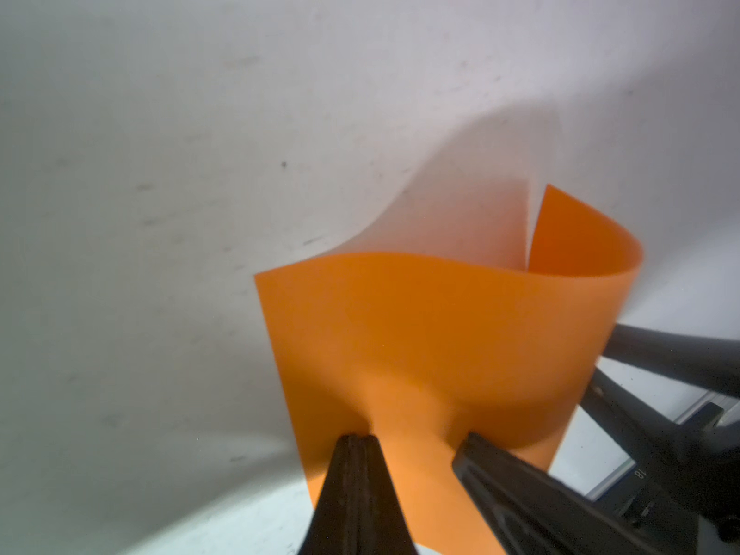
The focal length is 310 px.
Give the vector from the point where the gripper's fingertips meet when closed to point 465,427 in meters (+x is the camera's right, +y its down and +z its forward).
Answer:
(0.033, -0.005, 0.004)

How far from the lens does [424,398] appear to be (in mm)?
93

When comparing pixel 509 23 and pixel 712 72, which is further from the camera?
pixel 712 72

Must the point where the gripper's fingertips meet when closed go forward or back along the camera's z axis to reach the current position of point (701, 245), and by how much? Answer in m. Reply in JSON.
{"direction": "forward", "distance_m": 0.060}

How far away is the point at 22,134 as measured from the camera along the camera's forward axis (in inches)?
1.60

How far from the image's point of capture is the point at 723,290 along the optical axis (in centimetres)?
19.7

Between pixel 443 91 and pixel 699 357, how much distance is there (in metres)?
0.12

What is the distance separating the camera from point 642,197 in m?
0.11

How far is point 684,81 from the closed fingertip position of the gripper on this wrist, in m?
0.15

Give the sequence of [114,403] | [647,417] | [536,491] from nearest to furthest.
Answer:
[114,403] → [536,491] → [647,417]

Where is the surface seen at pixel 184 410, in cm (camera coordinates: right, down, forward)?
(-4.1, 2.7, 6.7)

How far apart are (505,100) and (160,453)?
108 millimetres

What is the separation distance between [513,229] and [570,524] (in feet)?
0.23

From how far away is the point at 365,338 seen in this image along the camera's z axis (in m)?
0.08

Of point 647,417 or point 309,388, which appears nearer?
point 309,388

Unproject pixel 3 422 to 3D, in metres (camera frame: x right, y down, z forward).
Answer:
(-0.064, 0.024, 0.052)

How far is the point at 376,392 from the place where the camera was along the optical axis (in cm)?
8.8

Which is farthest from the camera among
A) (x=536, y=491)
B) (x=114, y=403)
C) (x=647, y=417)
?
(x=647, y=417)

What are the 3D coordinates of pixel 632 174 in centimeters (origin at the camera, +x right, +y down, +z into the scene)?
(8.7, -3.2, 10.5)

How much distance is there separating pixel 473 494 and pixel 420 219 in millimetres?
78

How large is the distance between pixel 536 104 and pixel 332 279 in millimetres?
63

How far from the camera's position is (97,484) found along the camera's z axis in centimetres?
6.5

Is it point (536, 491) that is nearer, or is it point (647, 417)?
point (536, 491)

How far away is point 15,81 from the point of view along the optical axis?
3.9cm

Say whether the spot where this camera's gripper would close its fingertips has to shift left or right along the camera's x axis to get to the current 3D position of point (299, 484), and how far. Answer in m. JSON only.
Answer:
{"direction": "left", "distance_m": 0.018}

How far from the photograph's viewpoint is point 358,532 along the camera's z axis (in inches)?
2.45

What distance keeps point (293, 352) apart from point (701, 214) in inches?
7.28
